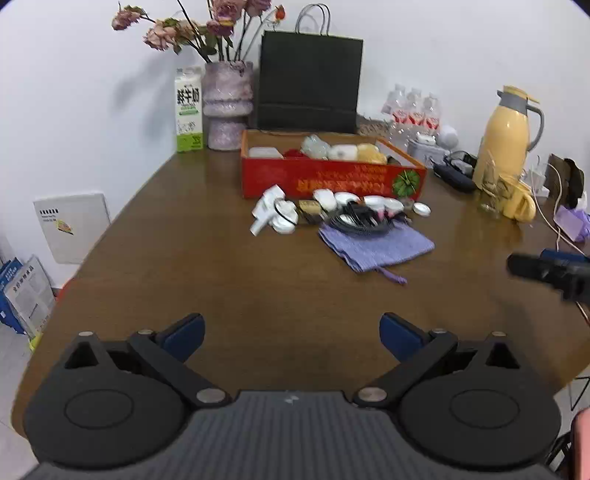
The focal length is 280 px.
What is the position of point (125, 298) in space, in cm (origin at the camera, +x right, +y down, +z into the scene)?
(-17.7, 5.4, 24.7)

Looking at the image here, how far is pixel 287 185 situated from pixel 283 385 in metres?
0.319

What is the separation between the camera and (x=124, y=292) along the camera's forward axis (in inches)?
9.99

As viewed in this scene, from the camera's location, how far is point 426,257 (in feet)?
1.112

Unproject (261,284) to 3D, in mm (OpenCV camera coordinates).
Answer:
(-33, 39, 283)

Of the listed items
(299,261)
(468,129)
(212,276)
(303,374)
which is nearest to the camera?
(303,374)

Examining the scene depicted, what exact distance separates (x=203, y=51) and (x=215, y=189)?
0.378 metres

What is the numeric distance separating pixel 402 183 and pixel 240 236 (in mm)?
302

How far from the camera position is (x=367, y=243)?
0.347 m

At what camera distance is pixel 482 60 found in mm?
613

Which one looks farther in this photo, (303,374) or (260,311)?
(260,311)

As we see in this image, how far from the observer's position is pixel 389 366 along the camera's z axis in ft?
0.679

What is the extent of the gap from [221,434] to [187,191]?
472mm

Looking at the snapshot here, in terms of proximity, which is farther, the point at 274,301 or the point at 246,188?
the point at 246,188

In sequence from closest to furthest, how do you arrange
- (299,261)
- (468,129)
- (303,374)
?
(303,374) → (299,261) → (468,129)

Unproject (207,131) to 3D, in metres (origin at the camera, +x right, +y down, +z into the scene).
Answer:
(-0.241, -0.323, 0.695)

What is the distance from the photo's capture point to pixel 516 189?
1.480ft

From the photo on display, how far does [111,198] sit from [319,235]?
857mm

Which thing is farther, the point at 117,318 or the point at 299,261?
the point at 299,261

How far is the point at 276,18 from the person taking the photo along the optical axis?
0.420 meters

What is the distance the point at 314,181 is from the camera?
438mm

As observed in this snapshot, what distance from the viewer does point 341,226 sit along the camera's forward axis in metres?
0.361

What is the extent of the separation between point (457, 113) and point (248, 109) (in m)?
0.697
